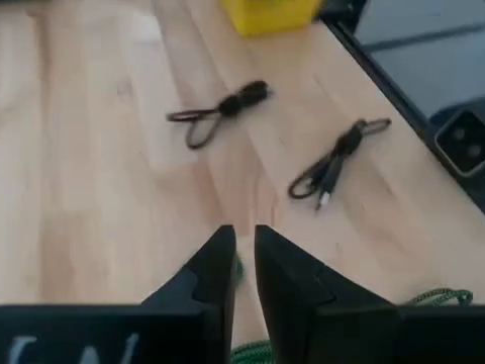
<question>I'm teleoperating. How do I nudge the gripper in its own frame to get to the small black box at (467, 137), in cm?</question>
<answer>18.5 centimeters to the right / 0.4 centimeters up / 15.5 centimeters forward</answer>
